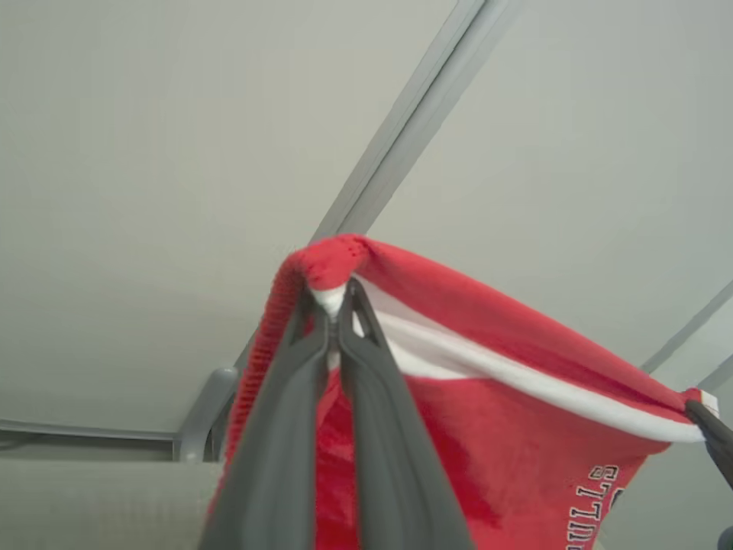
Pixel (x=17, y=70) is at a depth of 295 millimetres.
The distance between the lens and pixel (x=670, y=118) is 602 millimetres.
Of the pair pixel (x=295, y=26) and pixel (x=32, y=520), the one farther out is pixel (x=295, y=26).
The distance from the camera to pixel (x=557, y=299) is 778 millimetres.
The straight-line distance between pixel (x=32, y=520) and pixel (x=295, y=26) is 444 millimetres.
